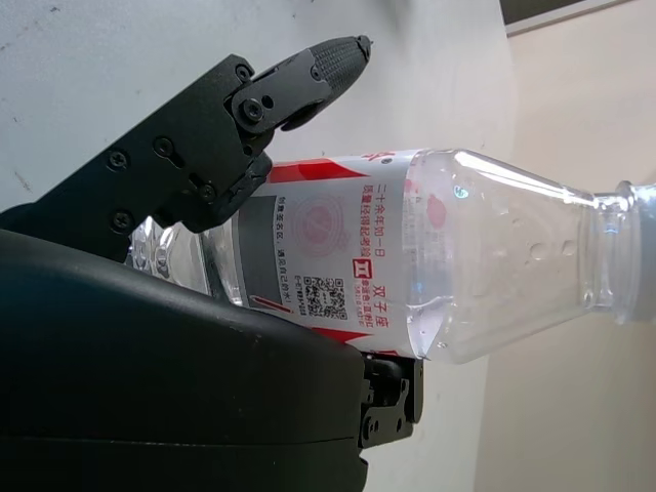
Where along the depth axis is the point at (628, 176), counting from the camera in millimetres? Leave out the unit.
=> 703
